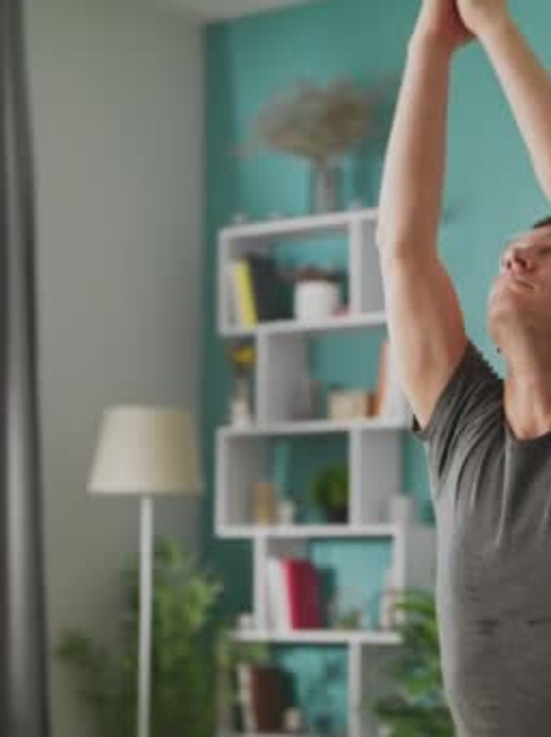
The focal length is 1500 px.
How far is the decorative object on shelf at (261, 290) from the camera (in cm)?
502.7
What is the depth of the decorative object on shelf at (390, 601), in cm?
463.1
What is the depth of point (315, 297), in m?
4.891
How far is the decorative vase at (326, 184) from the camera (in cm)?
495.1
